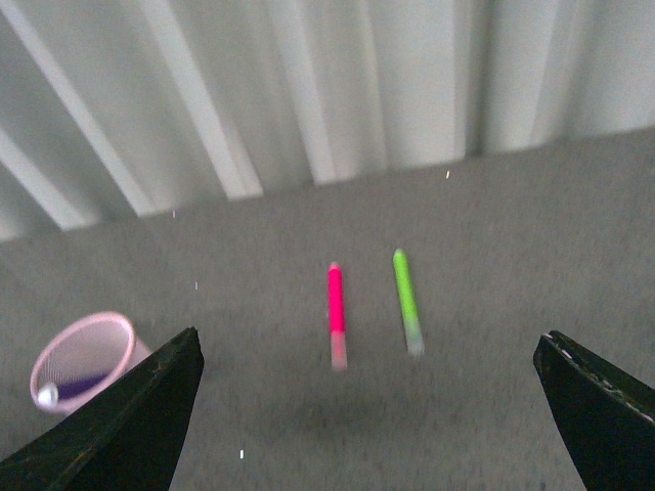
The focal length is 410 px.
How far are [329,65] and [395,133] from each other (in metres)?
0.146

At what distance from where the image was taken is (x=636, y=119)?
1.889ft

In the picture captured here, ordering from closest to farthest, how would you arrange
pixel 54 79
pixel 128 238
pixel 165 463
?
pixel 165 463 → pixel 54 79 → pixel 128 238

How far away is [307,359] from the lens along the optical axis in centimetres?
42.3

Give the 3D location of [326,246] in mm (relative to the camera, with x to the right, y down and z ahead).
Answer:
(-1, -6, 538)

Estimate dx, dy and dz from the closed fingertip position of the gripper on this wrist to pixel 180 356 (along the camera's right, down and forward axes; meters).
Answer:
(-0.039, 0.000, -0.014)

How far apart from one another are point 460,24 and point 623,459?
525 mm

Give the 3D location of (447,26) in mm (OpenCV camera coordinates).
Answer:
(144, -270, 485)

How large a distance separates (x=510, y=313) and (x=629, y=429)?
1.210 ft

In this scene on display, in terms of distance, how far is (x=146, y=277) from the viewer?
1.847ft

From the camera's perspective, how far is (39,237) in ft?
2.248

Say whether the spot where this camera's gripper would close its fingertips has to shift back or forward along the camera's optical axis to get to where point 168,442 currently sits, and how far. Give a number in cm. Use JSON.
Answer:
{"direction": "back", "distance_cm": 1.7}

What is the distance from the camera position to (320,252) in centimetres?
53.2

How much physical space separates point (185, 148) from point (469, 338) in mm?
509

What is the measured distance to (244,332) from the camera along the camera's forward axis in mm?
462

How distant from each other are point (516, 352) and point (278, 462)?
241mm

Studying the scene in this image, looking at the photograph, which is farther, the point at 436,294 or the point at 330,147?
the point at 330,147

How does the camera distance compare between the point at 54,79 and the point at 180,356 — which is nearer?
the point at 180,356

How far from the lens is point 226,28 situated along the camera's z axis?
502mm

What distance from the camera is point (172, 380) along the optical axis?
0.083 meters

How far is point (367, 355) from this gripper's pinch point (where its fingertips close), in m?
0.324

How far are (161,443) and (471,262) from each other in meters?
0.439

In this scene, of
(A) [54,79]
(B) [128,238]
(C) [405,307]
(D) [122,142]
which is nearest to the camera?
(C) [405,307]

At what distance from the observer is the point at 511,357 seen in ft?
1.249

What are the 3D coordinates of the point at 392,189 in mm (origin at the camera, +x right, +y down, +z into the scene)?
(95, -89, 597)

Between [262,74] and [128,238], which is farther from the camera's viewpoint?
[128,238]

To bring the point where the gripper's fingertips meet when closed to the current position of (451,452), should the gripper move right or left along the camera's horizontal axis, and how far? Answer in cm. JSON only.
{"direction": "right", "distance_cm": 9.5}
